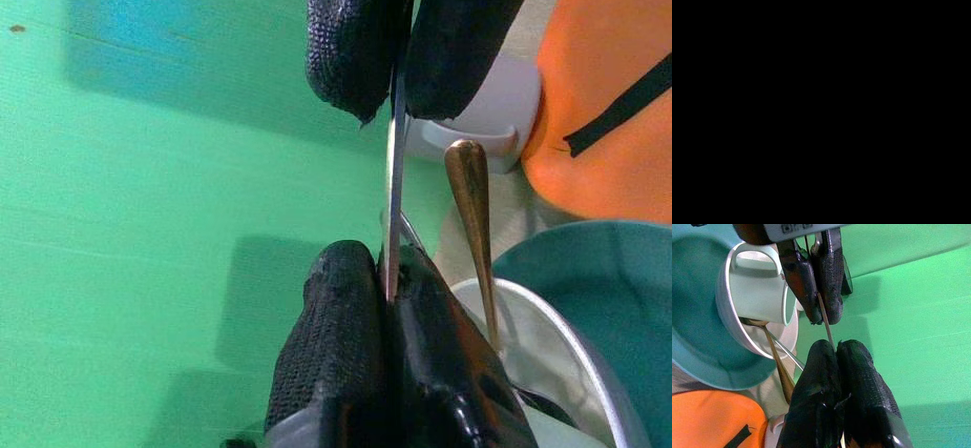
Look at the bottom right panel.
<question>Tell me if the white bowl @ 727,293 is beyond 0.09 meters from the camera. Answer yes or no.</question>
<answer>Yes.</answer>
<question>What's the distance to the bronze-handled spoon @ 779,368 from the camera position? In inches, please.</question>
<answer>About 8.8 inches.</answer>
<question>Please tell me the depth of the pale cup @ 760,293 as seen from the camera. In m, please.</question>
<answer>About 0.213 meters.</answer>
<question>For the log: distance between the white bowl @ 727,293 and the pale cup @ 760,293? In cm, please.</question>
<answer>About 3.9 centimeters.</answer>
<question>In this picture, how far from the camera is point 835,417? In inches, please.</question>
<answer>About 2.5 inches.</answer>
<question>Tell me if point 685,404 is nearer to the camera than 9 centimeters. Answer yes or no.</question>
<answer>No.</answer>
